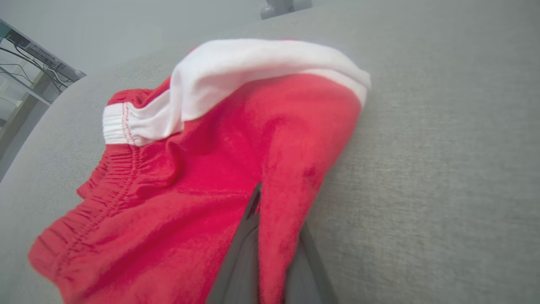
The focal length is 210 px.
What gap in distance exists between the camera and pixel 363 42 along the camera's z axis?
0.477 feet

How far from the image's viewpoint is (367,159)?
100mm

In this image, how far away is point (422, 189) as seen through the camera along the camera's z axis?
0.084 meters

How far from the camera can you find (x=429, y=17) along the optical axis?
0.132 m

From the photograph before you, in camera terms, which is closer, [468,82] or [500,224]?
[500,224]

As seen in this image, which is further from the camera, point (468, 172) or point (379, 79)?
point (379, 79)

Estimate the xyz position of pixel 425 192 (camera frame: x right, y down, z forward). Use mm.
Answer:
(62, 10, 83)

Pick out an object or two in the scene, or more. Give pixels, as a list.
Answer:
- garment [236,152]

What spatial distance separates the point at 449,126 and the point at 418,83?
32 mm

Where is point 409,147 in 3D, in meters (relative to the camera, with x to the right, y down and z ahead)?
(0.063, -0.009, 0.094)

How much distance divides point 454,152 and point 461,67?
0.052 m

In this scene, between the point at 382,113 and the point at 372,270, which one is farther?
the point at 382,113

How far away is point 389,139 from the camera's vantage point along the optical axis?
3.95 inches

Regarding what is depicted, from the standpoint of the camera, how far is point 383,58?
0.129m

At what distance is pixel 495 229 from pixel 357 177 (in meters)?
0.050

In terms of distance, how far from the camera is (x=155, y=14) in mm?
566

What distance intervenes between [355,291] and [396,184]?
0.153 feet

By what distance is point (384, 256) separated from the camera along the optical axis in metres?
0.079
